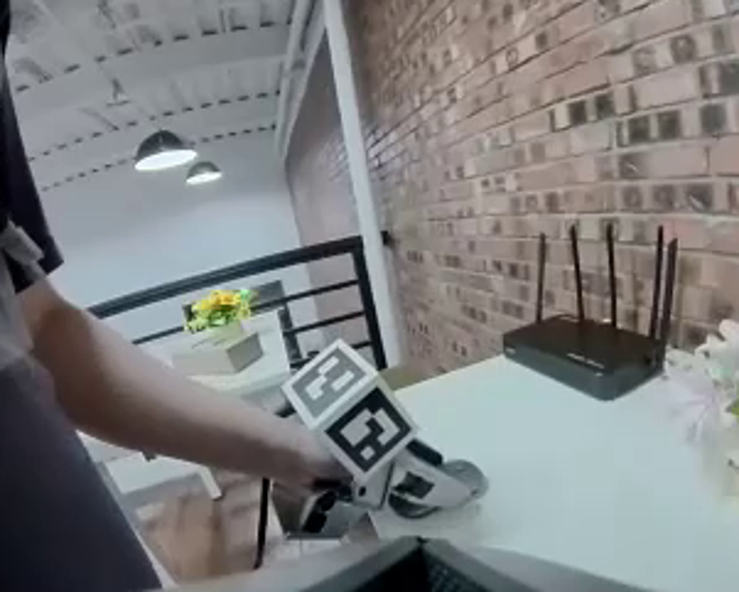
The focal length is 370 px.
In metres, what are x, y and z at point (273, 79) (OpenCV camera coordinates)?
(-1.214, -2.657, 4.365)

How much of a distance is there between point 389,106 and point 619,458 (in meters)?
1.645

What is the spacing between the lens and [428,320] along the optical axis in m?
1.723

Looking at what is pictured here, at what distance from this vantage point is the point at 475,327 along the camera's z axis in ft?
4.241

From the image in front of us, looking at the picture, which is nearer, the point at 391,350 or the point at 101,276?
the point at 391,350

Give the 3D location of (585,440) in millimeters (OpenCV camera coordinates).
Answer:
(261, 172, 379)

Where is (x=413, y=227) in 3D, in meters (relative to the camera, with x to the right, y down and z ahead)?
(0.193, -0.309, 1.654)

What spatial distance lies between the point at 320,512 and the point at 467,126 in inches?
43.35

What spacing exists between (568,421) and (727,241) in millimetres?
385

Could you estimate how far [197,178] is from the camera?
492.3 cm

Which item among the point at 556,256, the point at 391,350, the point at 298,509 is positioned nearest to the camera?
the point at 298,509

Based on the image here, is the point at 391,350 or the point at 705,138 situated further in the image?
the point at 391,350

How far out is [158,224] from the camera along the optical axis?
4.918m

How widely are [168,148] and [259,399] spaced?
2.692m

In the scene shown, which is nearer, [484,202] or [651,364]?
[651,364]

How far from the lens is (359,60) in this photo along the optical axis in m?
1.832

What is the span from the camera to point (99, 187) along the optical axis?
4.609 m

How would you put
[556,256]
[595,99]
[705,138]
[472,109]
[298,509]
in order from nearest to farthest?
1. [298,509]
2. [705,138]
3. [595,99]
4. [556,256]
5. [472,109]

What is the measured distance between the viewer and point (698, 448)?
30.0 centimetres

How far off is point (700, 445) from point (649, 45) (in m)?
0.634

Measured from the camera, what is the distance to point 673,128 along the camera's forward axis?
1.548 feet

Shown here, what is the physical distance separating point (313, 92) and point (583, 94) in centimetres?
286.9

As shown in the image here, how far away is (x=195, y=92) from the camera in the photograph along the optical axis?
4169 mm
